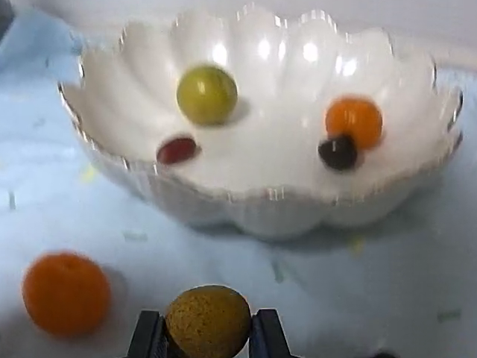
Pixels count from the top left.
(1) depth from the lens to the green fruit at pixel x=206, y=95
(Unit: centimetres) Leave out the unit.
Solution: 34.2
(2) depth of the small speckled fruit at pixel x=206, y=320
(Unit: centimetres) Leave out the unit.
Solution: 11.3
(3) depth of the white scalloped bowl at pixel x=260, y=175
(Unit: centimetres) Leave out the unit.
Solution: 31.9
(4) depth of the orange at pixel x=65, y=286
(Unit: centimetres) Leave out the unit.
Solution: 21.4
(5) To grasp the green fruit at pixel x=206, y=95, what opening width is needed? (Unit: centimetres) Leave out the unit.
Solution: 4.7
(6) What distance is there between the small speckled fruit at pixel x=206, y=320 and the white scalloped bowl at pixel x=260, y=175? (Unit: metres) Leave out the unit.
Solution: 0.215
